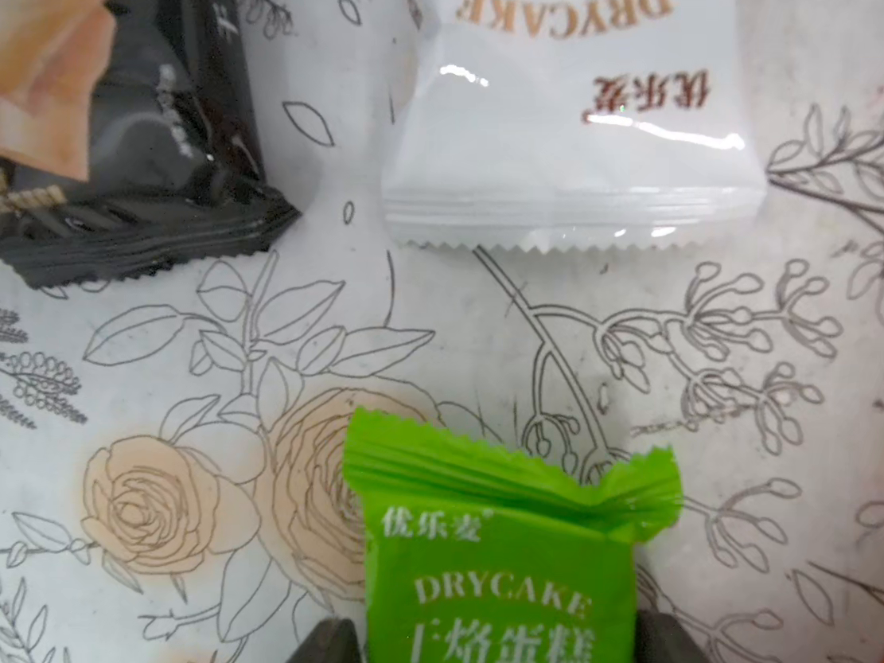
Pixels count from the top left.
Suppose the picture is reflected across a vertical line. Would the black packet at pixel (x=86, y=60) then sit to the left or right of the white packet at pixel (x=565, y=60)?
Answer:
right
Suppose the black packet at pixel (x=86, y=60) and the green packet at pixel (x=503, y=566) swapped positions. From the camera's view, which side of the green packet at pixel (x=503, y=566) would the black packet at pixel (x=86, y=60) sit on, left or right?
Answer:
right
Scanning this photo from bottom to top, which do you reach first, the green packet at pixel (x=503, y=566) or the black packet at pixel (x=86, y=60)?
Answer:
the green packet
